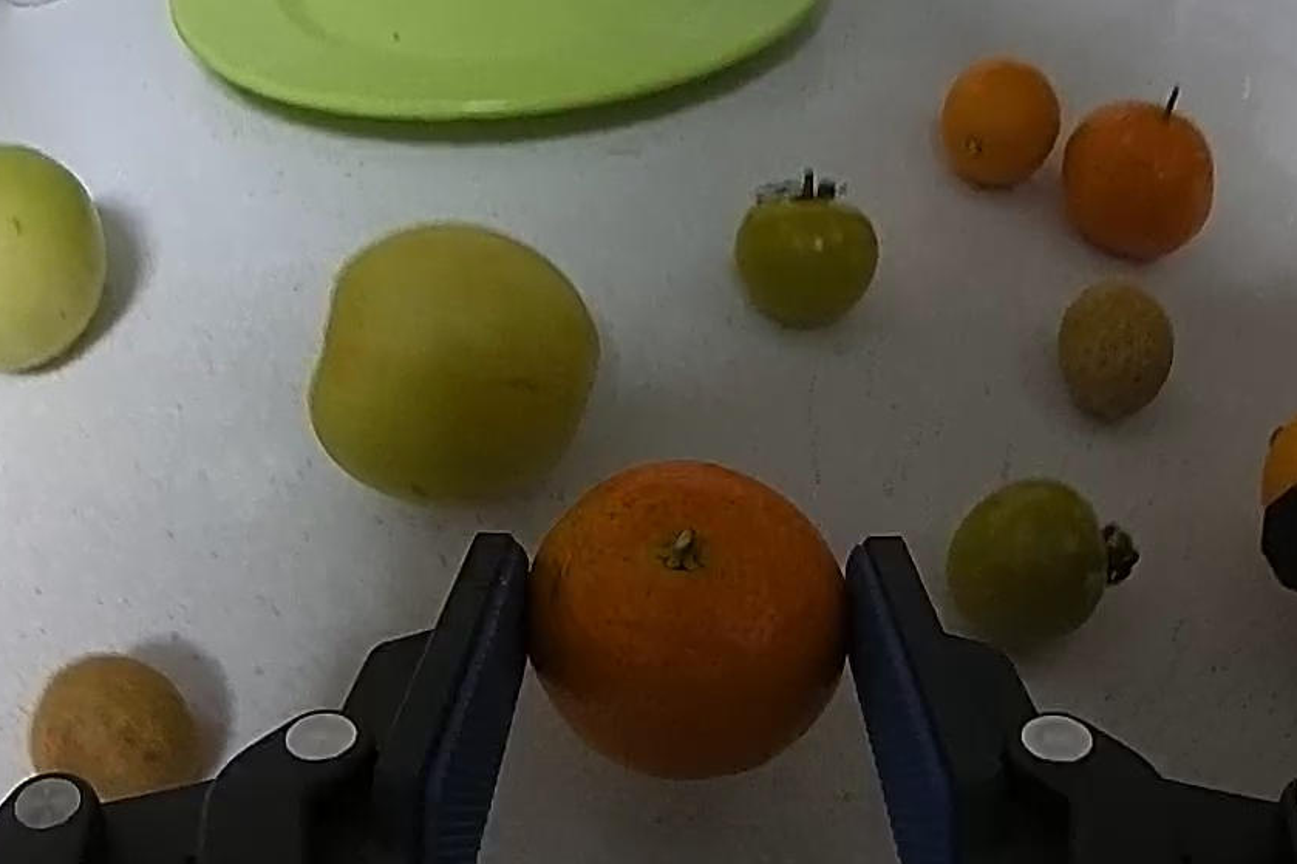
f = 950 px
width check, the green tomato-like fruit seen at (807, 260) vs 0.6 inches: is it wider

Yes

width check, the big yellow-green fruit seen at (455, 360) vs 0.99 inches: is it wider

Yes

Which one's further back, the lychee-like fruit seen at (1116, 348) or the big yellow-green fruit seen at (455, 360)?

The lychee-like fruit is further.

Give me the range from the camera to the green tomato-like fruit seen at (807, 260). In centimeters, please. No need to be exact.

Estimated at 19 centimeters.

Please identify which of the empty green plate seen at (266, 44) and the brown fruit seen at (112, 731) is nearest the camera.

The brown fruit is in front.

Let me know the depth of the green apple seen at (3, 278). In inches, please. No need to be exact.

Roughly 6 inches.

